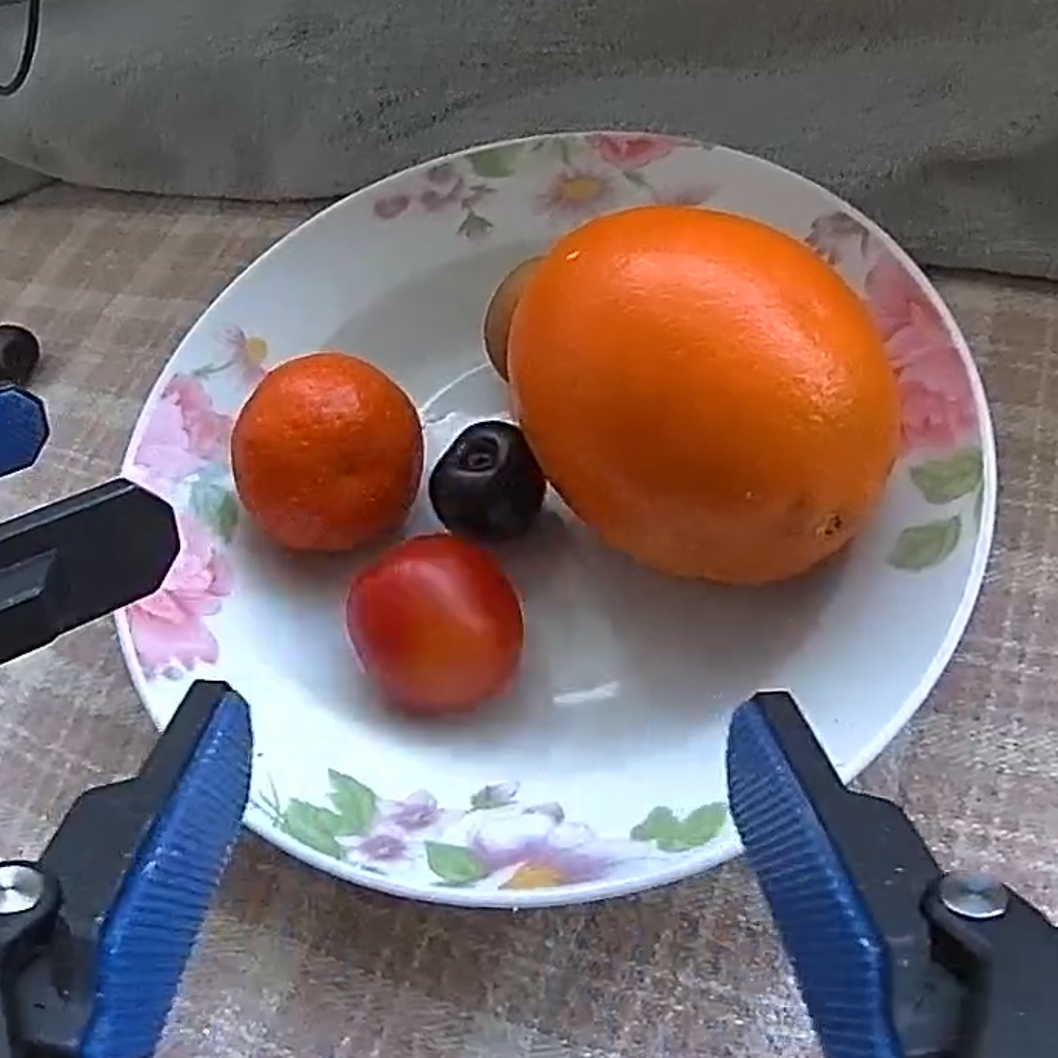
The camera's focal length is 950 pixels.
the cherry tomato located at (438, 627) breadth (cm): 3
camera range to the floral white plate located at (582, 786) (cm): 15
